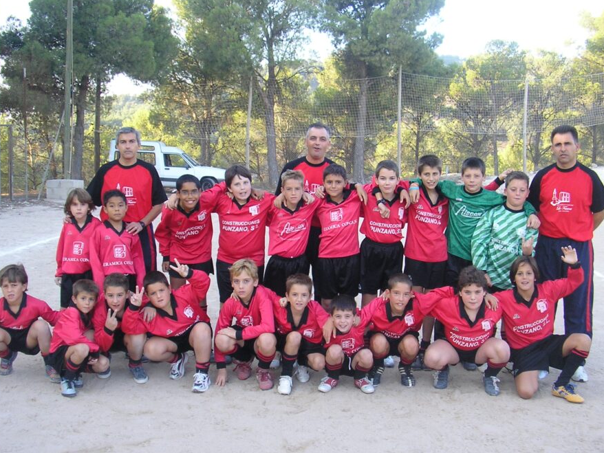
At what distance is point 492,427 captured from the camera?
324 cm

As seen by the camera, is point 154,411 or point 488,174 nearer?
point 154,411

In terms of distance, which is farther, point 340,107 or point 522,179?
point 340,107

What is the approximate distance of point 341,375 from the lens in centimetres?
405

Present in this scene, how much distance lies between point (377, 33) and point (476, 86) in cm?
403

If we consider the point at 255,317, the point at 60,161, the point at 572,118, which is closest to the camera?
the point at 255,317

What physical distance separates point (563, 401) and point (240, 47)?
1891 centimetres

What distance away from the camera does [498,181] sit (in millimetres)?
4778

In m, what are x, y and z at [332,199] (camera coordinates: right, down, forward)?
(0.24, -0.22, 4.54)

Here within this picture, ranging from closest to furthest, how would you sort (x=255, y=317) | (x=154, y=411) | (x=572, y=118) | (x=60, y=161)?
(x=154, y=411) < (x=255, y=317) < (x=572, y=118) < (x=60, y=161)

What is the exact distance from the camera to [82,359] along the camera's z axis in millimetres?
3644

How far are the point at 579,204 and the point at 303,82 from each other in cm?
1887

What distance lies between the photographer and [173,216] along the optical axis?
15.1ft

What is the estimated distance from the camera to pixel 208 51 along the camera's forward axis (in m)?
21.3

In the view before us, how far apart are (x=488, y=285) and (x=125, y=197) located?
112 inches

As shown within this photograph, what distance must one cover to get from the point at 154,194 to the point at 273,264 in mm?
1202

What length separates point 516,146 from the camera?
24.9 meters

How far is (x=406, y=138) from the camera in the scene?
20558mm

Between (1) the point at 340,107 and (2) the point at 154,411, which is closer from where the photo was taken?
(2) the point at 154,411

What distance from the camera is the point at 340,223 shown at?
14.6 ft

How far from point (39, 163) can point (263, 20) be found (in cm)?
1170

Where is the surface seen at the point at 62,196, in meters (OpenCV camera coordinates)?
(-6.93, -0.86, 16.41)

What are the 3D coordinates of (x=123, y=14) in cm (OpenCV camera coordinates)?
(-604, -719, 1923)
